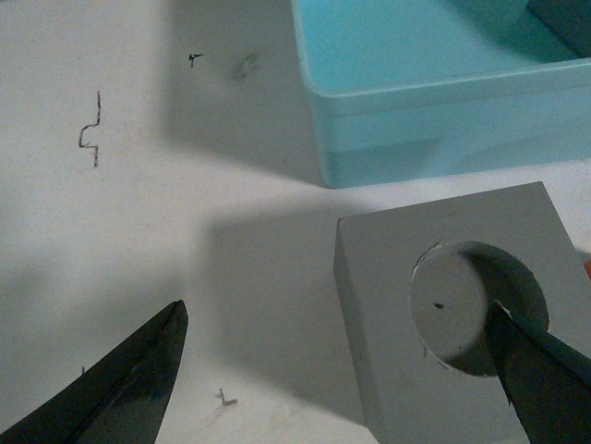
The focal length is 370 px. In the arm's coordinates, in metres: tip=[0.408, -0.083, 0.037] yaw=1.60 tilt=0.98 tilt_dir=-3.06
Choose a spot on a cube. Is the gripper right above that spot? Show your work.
Cube: pixel (389, 259)
Where the gripper would land: (320, 359)
Gap right in the picture ≈ 0.026 m
Gap up in the picture ≈ 0.027 m
Picture right, in the arm's axes = (cos(yaw), sin(yaw)) = (cos(1.60), sin(1.60)) = (-0.029, 1.000)
Picture up, in the arm's axes = (-sin(yaw), cos(yaw)) = (-1.000, -0.029)
Move = gap right × picture right + gap up × picture up = 0.026 × (-0.029, 1.000) + 0.027 × (-1.000, -0.029) = (-0.028, 0.025) m
Target = tip + move = (0.408, -0.083) + (-0.028, 0.025) = (0.380, -0.058) m
Distance to move = √((-0.028)² + 0.025²) = 0.038 m
Lined up (within 0.02 m)? 0.038 ≥ 0.02, so no
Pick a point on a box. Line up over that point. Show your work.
Box: pixel (444, 129)
Where the gripper would land: (320, 359)
Gap right in the picture ≈ 0.063 m
Gap up in the picture ≈ 0.101 m
Picture right, in the arm's axes = (cos(yaw), sin(yaw)) = (cos(1.60), sin(1.60)) = (-0.029, 1.000)
Picture up, in the arm's axes = (-sin(yaw), cos(yaw)) = (-1.000, -0.029)
Move = gap right × picture right + gap up × picture up = 0.063 × (-0.029, 1.000) + 0.101 × (-1.000, -0.029) = (-0.103, 0.060) m
Target = tip + move = (0.408, -0.083) + (-0.103, 0.060) = (0.305, -0.023) m
Distance to move = √((-0.103)² + 0.060²) = 0.119 m
Lined up before the move (within 0.02 m)? 0.119 ≥ 0.02, so no
